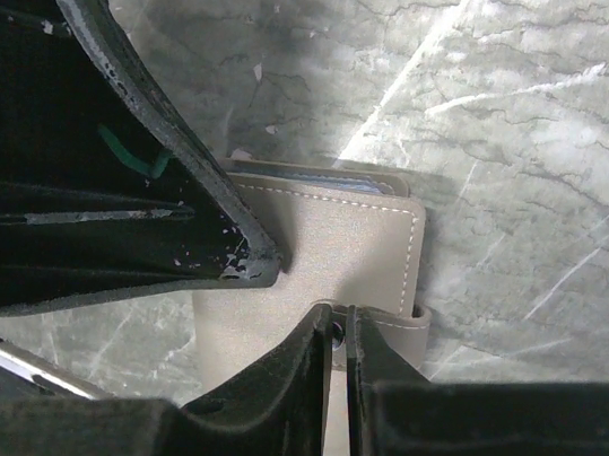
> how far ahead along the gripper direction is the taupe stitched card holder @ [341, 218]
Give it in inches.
0.8 inches.
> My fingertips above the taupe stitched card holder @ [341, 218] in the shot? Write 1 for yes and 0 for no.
0.
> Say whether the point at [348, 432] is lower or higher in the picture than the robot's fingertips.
Lower.
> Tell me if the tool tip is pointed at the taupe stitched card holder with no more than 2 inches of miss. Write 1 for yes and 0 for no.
1
